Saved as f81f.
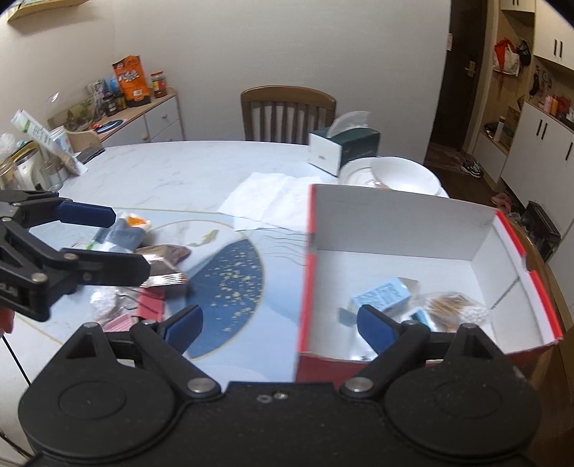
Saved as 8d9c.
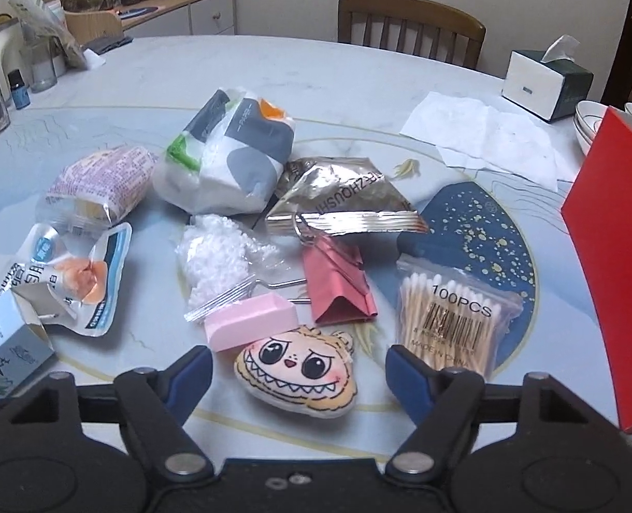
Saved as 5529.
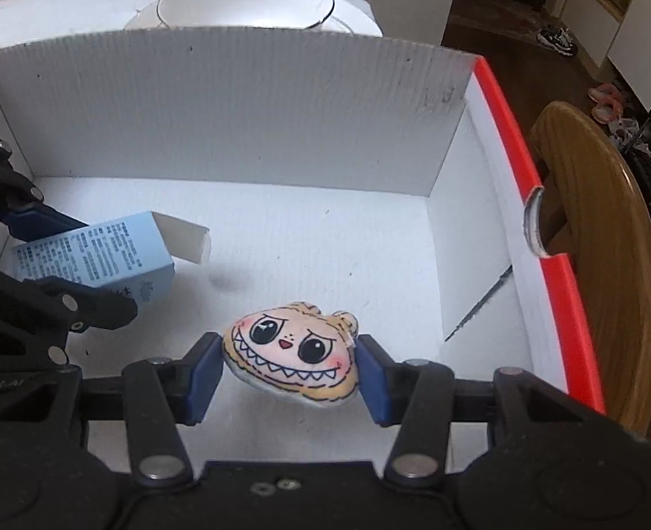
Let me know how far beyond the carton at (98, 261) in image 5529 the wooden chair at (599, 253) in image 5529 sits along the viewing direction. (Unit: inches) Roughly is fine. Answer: 5 inches
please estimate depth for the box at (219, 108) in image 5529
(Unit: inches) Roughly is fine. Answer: 8 inches
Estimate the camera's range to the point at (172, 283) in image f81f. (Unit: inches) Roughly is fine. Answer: 12 inches
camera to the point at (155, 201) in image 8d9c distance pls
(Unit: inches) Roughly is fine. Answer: 11 inches
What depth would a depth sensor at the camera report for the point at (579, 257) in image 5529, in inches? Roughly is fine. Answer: 12 inches
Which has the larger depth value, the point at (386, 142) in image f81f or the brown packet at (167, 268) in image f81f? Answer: The point at (386, 142) in image f81f
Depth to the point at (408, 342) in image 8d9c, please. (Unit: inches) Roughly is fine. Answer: 7 inches
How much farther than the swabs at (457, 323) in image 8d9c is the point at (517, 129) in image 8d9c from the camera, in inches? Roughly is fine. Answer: 8 inches
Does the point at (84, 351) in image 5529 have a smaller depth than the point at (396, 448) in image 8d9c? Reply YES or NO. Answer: NO
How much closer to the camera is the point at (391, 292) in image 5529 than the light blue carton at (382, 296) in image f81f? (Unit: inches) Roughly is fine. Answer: 2 inches
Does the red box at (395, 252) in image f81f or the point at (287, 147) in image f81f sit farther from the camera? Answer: The point at (287, 147) in image f81f
